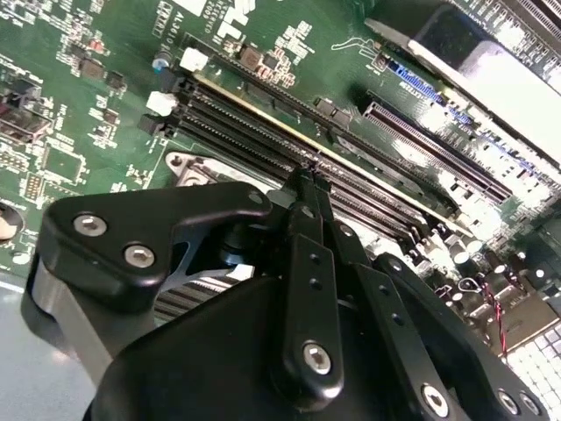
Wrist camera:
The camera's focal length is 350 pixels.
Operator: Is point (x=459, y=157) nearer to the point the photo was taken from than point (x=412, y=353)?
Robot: No
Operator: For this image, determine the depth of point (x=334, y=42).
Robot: Around 13.6 cm
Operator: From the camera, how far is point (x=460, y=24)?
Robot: Around 7.3 cm
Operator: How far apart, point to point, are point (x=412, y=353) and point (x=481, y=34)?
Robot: Around 7.0 cm
